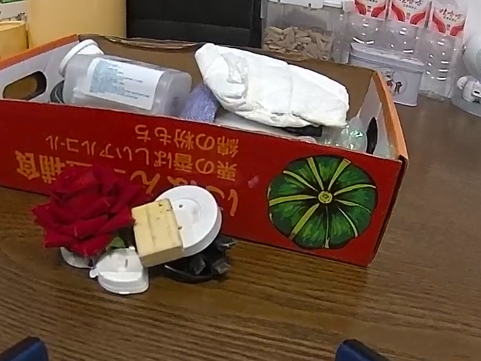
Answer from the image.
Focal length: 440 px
To reach the white bottle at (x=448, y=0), does the pale yellow block at (x=157, y=228) need to go left or right, judging by the image? Answer: right
When the orange box at (x=289, y=193) is moved over to the white bottle, does it end up farther from the camera or closer to it? Answer: farther
Toward the white bottle, does the orange box at (x=289, y=193) need to move up or down in the image? Answer: up
Horizontal position check: is the orange box at (x=289, y=193) right or left of the pale yellow block at (x=157, y=228) in the image? Answer: right
Say whether the white bottle appears up or down from the pale yellow block at (x=157, y=228) in the image. Answer: up
